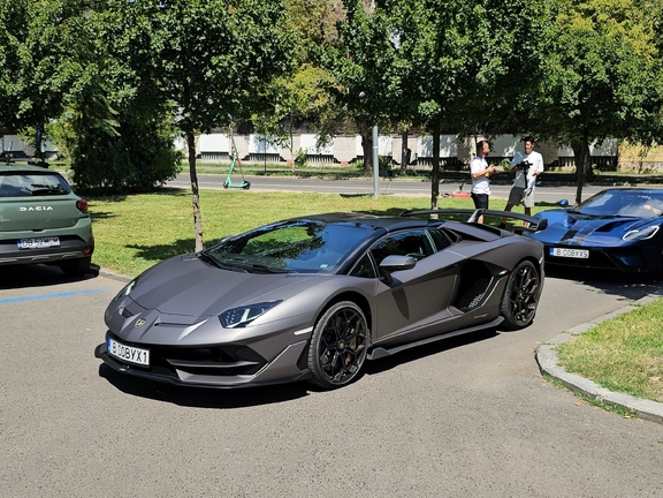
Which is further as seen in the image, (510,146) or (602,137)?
(510,146)

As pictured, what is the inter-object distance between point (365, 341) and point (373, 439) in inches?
46.0

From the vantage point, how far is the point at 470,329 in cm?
647

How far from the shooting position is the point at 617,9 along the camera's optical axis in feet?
123

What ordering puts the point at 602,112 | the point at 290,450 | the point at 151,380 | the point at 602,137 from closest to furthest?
the point at 290,450 < the point at 151,380 < the point at 602,112 < the point at 602,137

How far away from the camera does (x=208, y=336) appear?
4703 millimetres

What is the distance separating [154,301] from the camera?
5281 millimetres

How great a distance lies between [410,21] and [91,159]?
16.8 m

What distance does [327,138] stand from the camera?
4713cm

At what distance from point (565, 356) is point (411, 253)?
162cm

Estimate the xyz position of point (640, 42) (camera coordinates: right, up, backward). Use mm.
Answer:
(15907, 10633, -34937)

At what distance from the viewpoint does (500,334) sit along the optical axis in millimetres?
7027

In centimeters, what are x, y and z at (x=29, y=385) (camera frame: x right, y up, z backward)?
(-240, -108, -540)

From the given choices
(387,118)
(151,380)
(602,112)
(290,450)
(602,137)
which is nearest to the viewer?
(290,450)

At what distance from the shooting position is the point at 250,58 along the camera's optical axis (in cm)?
951

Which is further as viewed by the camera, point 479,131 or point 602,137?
point 479,131

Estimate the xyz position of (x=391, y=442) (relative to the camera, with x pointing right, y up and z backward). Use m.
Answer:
(0.39, -1.23, -4.35)

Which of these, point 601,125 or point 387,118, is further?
point 601,125

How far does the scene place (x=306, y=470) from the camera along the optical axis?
394cm

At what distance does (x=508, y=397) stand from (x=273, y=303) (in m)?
1.94

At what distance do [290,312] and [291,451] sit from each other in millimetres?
1064

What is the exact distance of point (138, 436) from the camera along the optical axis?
4395 millimetres

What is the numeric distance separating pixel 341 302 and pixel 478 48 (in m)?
7.93
